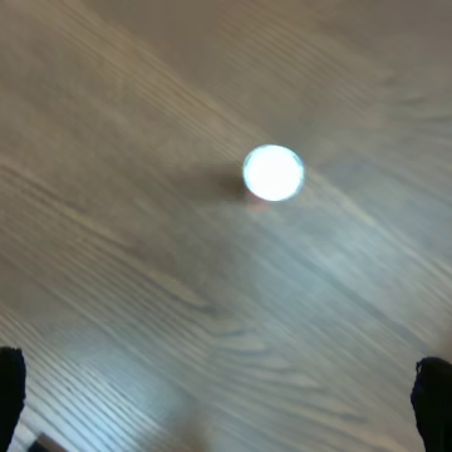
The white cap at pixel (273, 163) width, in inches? About 1.5 inches.
